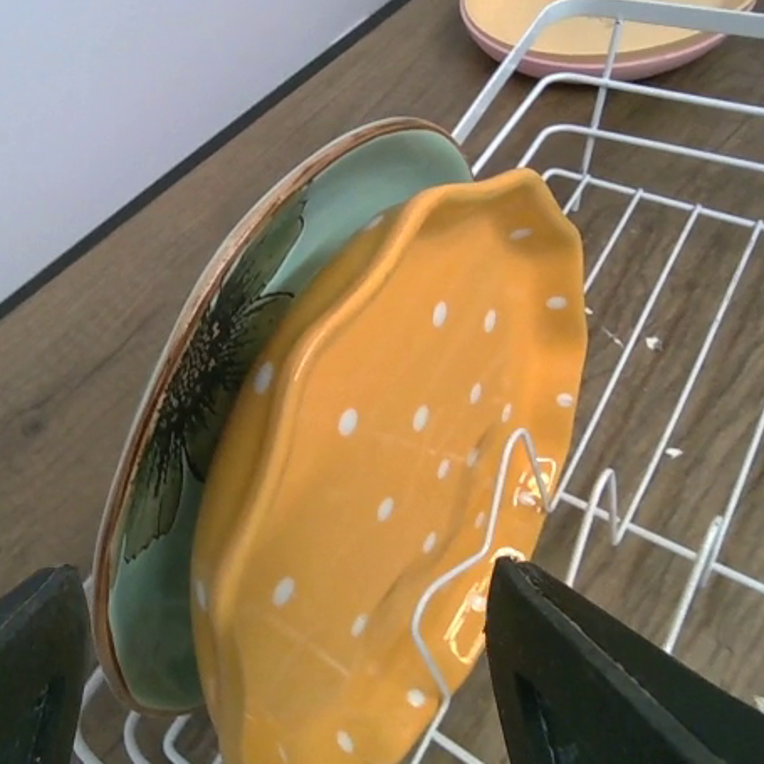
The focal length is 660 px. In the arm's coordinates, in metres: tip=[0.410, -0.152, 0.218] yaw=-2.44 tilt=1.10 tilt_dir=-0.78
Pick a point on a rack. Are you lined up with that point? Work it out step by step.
Rack: at (603, 507)
Spot straight below the gripper: below the image
Gap right in the image ≈ 0.105 m
Gap up in the image ≈ 0.097 m
Image right, in the arm's axes = (cos(yaw), sin(yaw)) = (cos(-2.44), sin(-2.44)) = (-0.764, -0.645)
Image up, in the arm's axes = (-sin(yaw), cos(yaw)) = (0.645, -0.764)
Move = gap right × image right + gap up × image up = 0.105 × (-0.764, -0.645) + 0.097 × (0.645, -0.764) = (-0.018, -0.142) m
Goal = tip + move = (0.410, -0.152) + (-0.018, -0.142) = (0.392, -0.294) m
Length of the move = √((-0.018)² + (-0.142)²) = 0.143 m
Lined up (within 0.02 m)? 0.143 ≥ 0.02, so no
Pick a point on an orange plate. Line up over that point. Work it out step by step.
Orange plate: at (435, 340)
Spot straight below the gripper: below the image
Gap right in the image ≈ 0.033 m
Gap up in the image ≈ 0.095 m
Image right, in the arm's axes = (cos(yaw), sin(yaw)) = (cos(-2.44), sin(-2.44)) = (-0.764, -0.645)
Image up, in the arm's axes = (-sin(yaw), cos(yaw)) = (0.645, -0.764)
Move = gap right × image right + gap up × image up = 0.033 × (-0.764, -0.645) + 0.095 × (0.645, -0.764) = (0.036, -0.094) m
Goal = tip + move = (0.410, -0.152) + (0.036, -0.094) = (0.446, -0.246) m
Length of the move = √(0.036² + (-0.094)²) = 0.101 m
Lined up before the move (within 0.02 m)? 0.101 ≥ 0.02, so no
